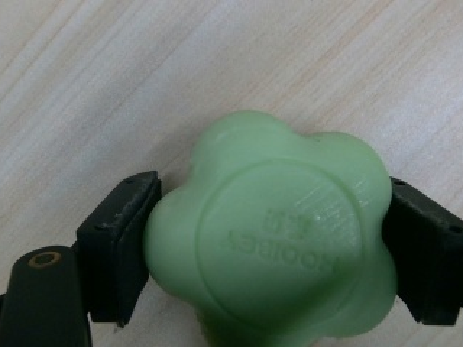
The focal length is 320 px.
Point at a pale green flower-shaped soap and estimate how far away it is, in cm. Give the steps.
Position in the image: (265, 249)
Edge pixels: (146, 231), (379, 226)
Apparent size = √((379 − 146)² + (231 − 226)²) = 233 px
Physical size ≈ 5.5 cm
Depth = focal length × physical size ÷ apparent size = 320 × 5.5 ÷ 233 = 7.6 cm
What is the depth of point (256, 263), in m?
0.071
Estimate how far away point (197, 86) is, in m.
0.105
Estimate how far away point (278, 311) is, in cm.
7.2
